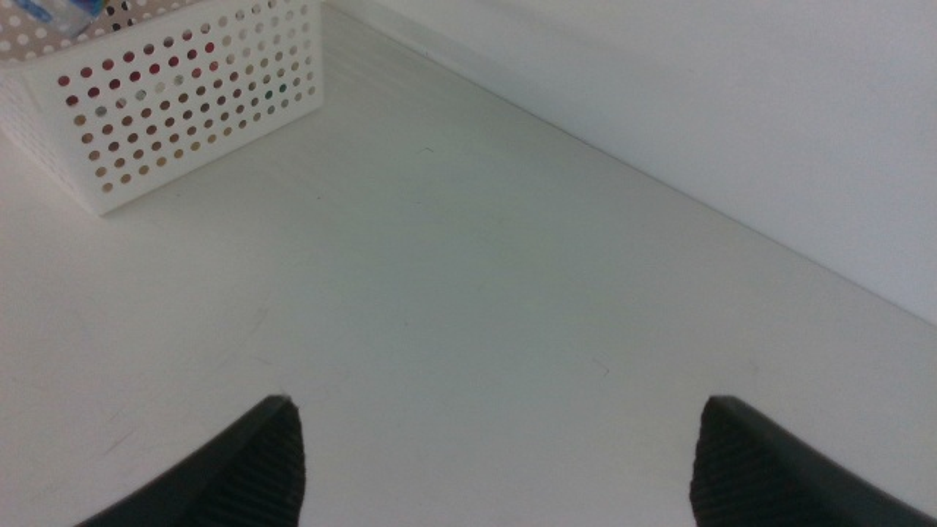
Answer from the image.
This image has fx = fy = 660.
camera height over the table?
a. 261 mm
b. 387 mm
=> b
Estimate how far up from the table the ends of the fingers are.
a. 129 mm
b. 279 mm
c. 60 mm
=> b
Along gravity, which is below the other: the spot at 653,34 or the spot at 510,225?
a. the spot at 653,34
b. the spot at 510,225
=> b
